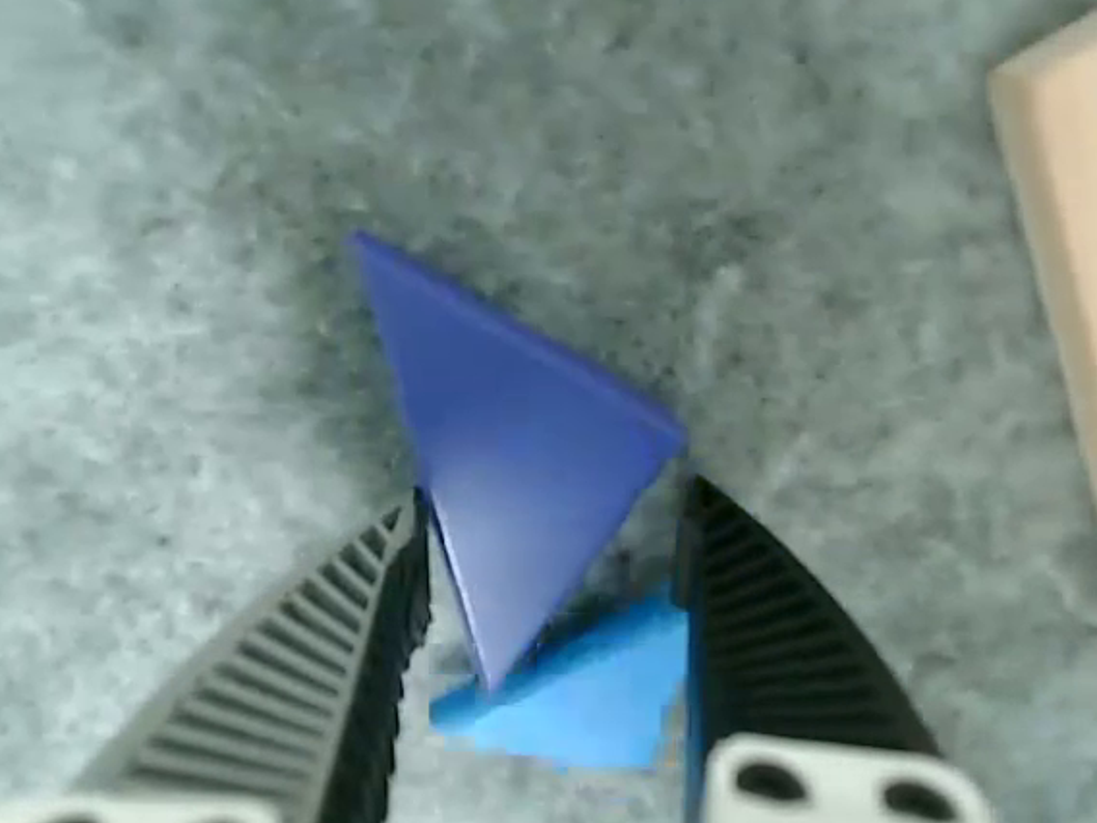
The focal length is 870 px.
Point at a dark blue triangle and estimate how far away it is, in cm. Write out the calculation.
Location: (539, 449)
Endpoints: (419, 462), (641, 394)
Size in the image = sqrt((641 - 419)^2 + (462 - 394)^2) = 232 px
Actual size: about 3.0 cm
Distance from the camera = focal length * actual size / size in the image = 870 * 3.0 / 232 = 11.2 cm
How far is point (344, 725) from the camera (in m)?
0.083
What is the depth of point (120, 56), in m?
0.098
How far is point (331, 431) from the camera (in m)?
0.119
